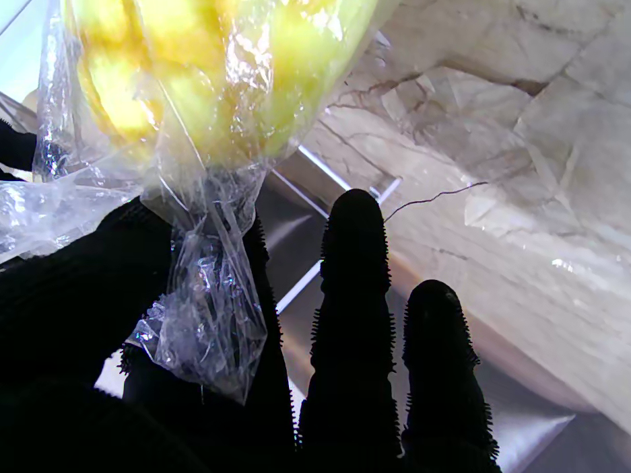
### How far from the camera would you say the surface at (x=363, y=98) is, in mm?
223

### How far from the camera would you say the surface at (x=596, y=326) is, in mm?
254

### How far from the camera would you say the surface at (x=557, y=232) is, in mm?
187

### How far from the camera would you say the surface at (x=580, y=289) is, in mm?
228

